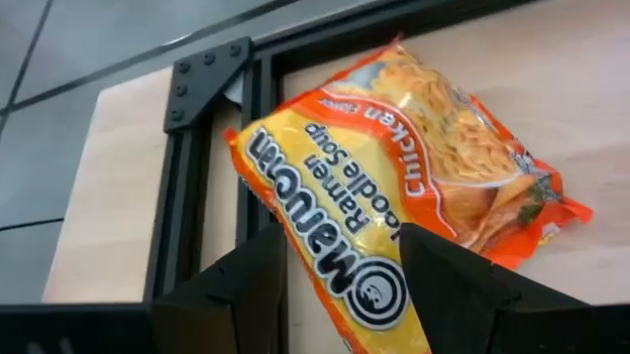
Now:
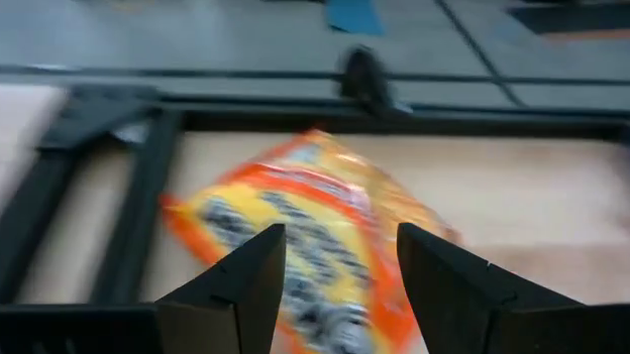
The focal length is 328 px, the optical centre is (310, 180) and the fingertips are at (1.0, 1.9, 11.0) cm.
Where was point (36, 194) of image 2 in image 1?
[181, 171]
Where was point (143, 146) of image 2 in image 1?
[242, 104]
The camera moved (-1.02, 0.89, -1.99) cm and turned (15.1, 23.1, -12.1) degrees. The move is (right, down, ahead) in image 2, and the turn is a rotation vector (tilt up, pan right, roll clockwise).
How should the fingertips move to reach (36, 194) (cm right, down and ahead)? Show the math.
Match in image 1: (181, 171)
Lens distortion: small
With the camera's turn undone = (181, 171) rotated by (-15.1, -23.1, 12.1) degrees = (-21, 217)
Shift in x = -21 - 36 = -57 px
Pixels from centre = -21 - 310 = -331 px
Depth = (focal length * move right - pixels from centre * move ahead) / shift = (328 * (-1.02) - (-331) * (-1.99)) / (-57) = (-334.56 - 658.69) / (-57) = -993.25 / (-57) = 17.4 cm
Right of the camera ≈ -14.8 cm
Down from the camera ≈ 0.7 cm
Offset = (right, down, depth) - fingertips = (-14.8, 0.7, 17.4) - (1.0, 1.9, 11.0) = (-15.8, -1.2, 6.4) cm
Between the fingers? no
